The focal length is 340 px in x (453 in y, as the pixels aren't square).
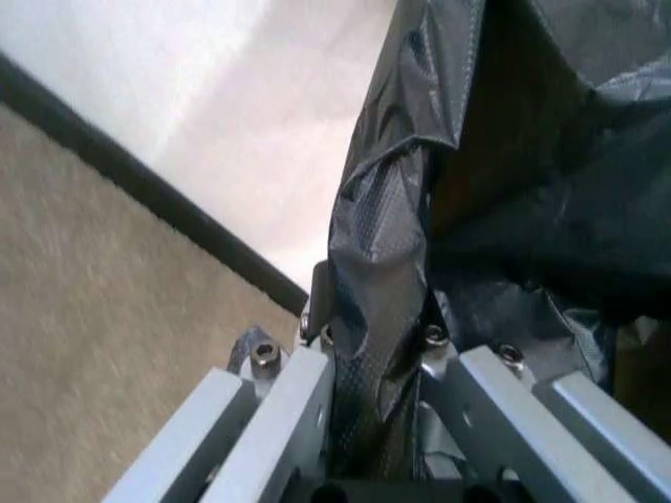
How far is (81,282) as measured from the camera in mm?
384

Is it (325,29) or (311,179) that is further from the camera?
(311,179)

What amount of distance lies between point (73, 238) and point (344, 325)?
1.385 ft

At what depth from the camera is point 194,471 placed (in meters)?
0.065

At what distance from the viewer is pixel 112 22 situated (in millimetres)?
312

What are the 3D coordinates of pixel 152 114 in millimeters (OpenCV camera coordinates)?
(-202, -118, 376)

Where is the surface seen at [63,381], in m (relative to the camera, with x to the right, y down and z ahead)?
(-0.280, 0.099, 0.348)

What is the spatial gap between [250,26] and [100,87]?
7.06 inches

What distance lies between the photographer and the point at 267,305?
1.942 ft

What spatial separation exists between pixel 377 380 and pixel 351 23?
0.279 meters

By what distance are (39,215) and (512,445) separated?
47.3 cm

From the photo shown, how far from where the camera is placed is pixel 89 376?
14.45 inches

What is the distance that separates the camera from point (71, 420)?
0.345 m

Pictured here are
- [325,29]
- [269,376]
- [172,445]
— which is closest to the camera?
[172,445]

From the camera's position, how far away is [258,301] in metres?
0.579

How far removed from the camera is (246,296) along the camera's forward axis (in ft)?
1.845

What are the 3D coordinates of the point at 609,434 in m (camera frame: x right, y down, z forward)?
(0.054, 0.026, 0.066)

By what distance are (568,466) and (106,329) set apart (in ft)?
1.485

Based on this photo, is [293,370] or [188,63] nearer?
[293,370]

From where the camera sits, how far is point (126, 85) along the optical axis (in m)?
0.353

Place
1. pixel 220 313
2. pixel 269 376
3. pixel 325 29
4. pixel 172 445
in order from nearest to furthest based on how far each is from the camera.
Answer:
pixel 172 445, pixel 269 376, pixel 325 29, pixel 220 313

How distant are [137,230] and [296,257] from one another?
8.76 inches

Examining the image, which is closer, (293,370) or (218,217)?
(293,370)
